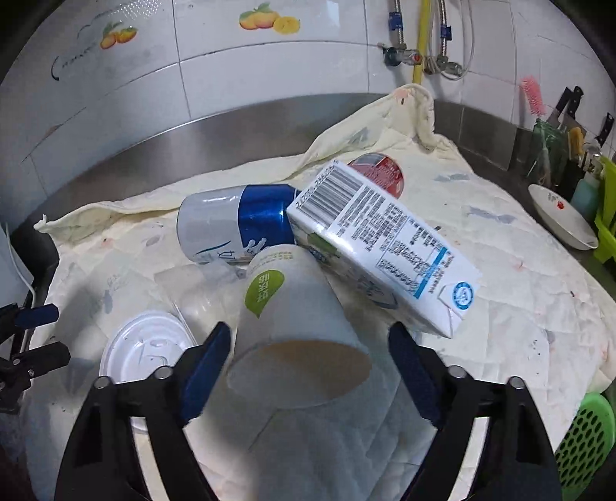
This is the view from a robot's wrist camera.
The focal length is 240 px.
1. Estimate the true distance between the spot at (404, 314) and the spot at (489, 159). No need to be exact.
The estimated distance from the spot at (489, 159) to the spot at (404, 314) is 0.58 m.
2. Is it the case that the spot at (442, 228) is closer to the camera than the spot at (379, 436)? True or false?
False
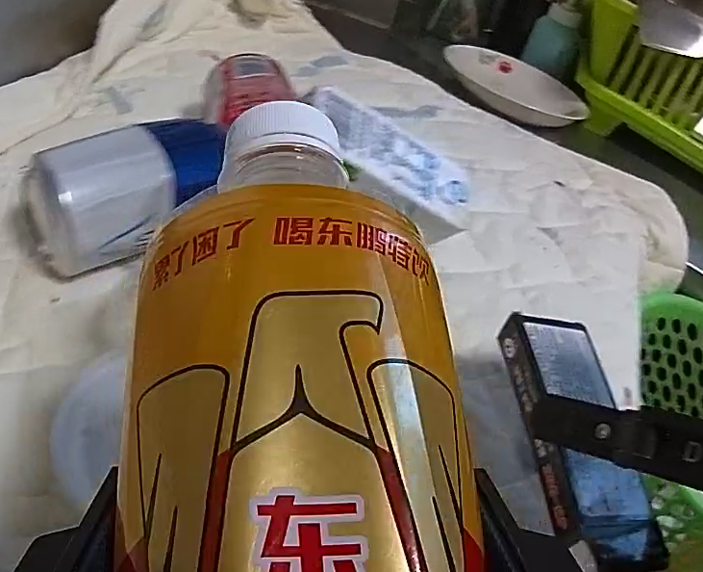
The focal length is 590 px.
3. Estimate the true distance between the spot at (53, 179) and the spot at (555, 114). No need to be exact.
The estimated distance from the spot at (555, 114) to the spot at (53, 179) is 0.59 m.
4. Is it the case that the spot at (323, 291) is closer to the camera than the spot at (494, 121)? True or false?
True
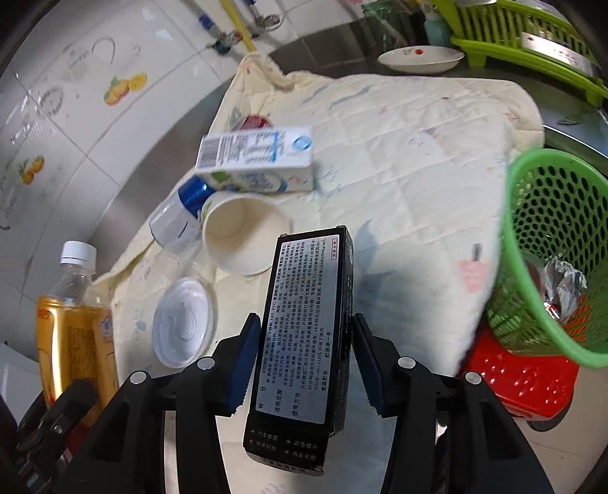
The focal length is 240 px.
5. Estimate the true distance between the spot at (176, 314) and the spot at (218, 170). No need to be exact.
The estimated distance from the spot at (218, 170) to the spot at (176, 314) is 0.16 m.
6. Is it the case that the spot at (139, 141) is closer to the camera than the spot at (218, 170)? True or false?
False
